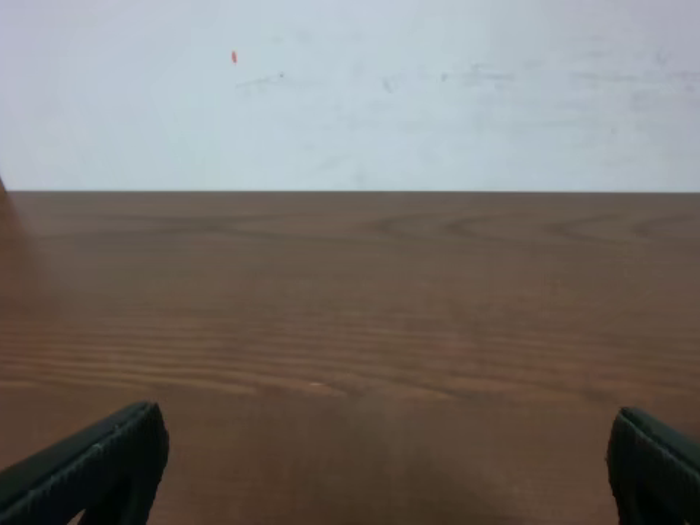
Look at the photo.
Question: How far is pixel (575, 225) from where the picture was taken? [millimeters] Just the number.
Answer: 509

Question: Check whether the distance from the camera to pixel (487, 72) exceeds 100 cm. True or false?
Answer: false

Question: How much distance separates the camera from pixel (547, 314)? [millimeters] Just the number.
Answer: 382

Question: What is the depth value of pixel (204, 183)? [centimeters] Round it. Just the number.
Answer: 63

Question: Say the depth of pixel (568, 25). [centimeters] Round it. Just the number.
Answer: 48

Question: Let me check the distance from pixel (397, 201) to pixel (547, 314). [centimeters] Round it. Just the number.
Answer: 26

